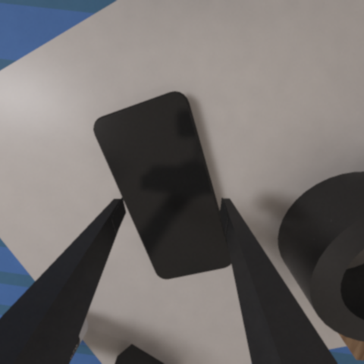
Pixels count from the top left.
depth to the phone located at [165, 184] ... 0.14 m.
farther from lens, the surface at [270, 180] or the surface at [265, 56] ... The surface at [270, 180].
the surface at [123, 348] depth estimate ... 0.22 m.
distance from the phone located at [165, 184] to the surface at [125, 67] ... 0.09 m.
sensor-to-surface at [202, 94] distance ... 0.13 m.
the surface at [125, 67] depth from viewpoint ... 0.13 m.
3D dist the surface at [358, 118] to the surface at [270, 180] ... 0.07 m.
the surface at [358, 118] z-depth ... 0.12 m.
